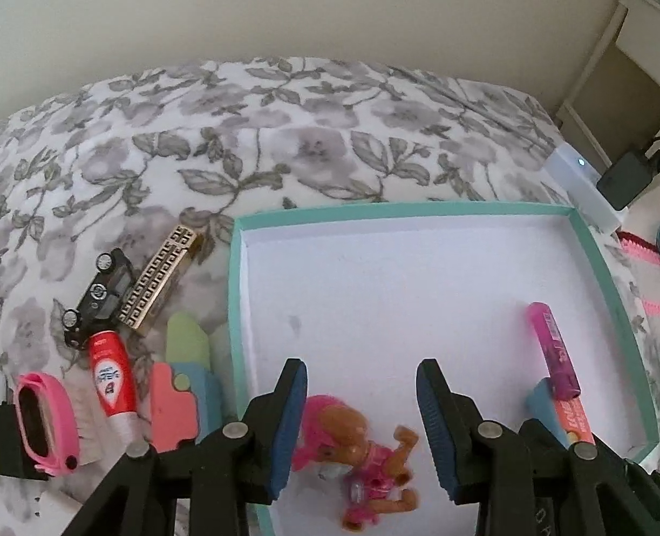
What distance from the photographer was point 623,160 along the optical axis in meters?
0.221

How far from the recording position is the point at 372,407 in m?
0.177

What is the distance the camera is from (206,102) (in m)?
0.311

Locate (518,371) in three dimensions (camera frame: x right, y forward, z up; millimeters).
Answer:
(128, 192, -70)

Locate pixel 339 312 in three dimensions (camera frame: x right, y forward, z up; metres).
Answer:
(0.006, 0.205, -0.028)

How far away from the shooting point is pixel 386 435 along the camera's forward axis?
6.67 inches

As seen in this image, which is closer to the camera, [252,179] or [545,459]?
[545,459]

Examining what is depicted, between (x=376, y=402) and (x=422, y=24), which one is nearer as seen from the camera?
(x=376, y=402)

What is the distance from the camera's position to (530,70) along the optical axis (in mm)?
398

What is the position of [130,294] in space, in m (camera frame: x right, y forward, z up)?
(-0.131, 0.188, -0.016)

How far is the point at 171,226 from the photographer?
0.230m

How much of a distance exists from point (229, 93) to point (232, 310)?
0.267 metres

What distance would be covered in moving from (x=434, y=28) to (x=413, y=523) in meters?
0.543

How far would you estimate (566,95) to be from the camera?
0.421 metres

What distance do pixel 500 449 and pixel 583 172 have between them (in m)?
0.353

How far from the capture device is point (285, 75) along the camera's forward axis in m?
0.344

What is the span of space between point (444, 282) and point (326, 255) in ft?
0.276

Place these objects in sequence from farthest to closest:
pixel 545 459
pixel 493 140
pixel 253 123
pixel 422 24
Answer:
1. pixel 422 24
2. pixel 493 140
3. pixel 253 123
4. pixel 545 459

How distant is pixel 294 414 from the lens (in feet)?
0.311

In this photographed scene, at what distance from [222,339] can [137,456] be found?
0.436 feet

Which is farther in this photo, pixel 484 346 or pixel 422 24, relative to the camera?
pixel 422 24

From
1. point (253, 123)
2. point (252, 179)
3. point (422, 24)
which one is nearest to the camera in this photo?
point (252, 179)

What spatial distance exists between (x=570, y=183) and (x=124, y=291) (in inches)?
16.73
